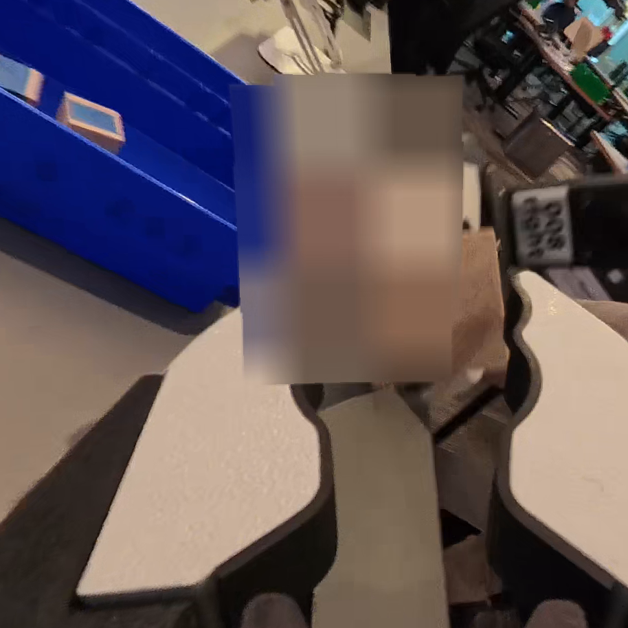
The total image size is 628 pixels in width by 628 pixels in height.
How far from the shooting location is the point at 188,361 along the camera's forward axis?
0.101m

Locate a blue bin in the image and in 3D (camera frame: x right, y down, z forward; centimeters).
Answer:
[11, 165], at (-18.1, -9.3, 39.6)

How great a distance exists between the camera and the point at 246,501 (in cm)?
7.5

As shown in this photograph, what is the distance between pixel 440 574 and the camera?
17.12 inches

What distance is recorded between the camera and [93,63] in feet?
1.775

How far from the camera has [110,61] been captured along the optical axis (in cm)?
53.7

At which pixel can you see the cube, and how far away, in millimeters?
(481, 294), 141 millimeters

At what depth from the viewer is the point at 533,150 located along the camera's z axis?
13.799ft
